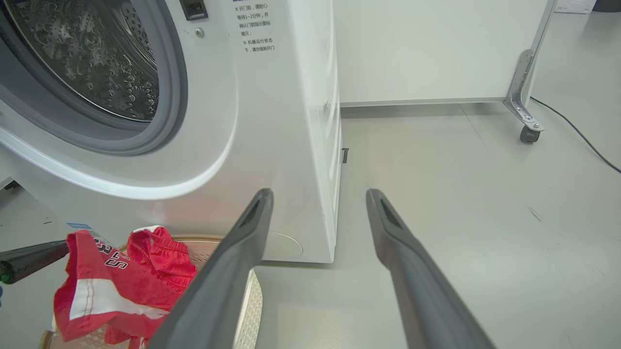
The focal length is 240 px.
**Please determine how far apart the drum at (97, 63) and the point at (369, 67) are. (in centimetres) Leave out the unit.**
66.0

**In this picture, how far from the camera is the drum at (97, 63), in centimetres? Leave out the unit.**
44.5

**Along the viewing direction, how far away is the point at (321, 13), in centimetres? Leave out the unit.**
34.1

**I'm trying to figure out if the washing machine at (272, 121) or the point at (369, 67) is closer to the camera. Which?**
washing machine at (272, 121)

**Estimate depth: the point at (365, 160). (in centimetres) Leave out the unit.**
68.8

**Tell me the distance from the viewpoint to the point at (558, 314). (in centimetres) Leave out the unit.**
34.2

